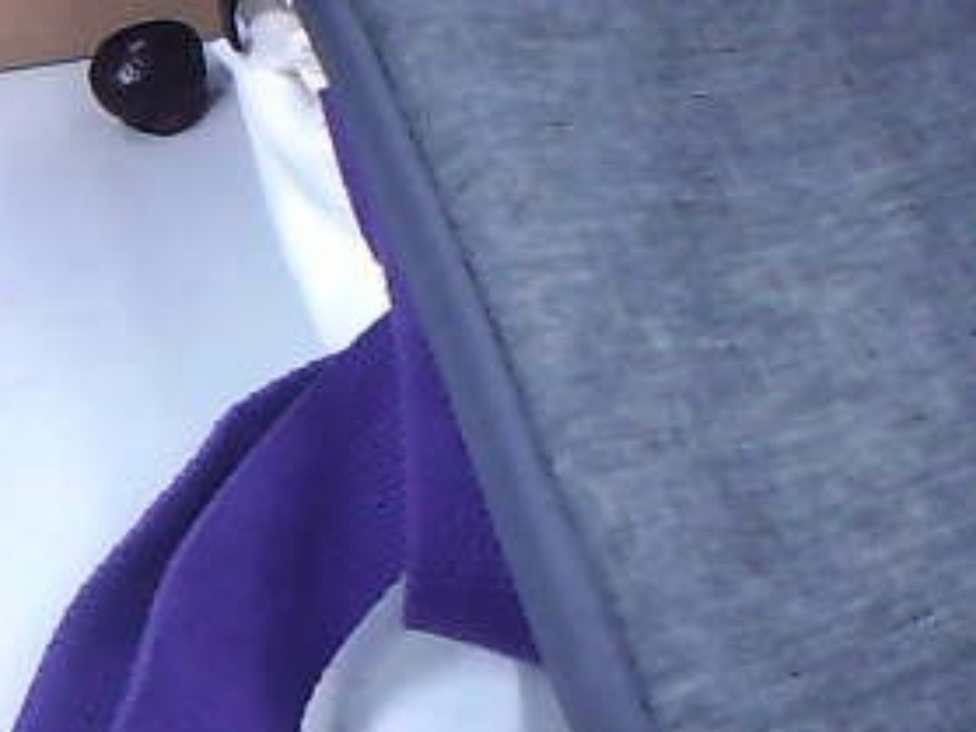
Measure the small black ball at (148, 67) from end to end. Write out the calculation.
Real size ≈ 2.8 cm
Endpoints: (148, 22), (148, 131)
Size in the image = 131 - 22 = 109 px
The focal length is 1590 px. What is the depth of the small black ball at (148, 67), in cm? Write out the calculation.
Depth = focal length * real size / size in the image = 1590 * 2.8 / 109 = 40.8 cm
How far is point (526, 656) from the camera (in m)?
0.220
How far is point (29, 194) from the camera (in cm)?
40.7
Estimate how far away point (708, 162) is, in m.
0.231
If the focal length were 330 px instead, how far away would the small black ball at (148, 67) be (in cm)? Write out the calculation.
Depth = focal length * real size / size in the image = 330 * 2.8 / 109 = 8.5 cm
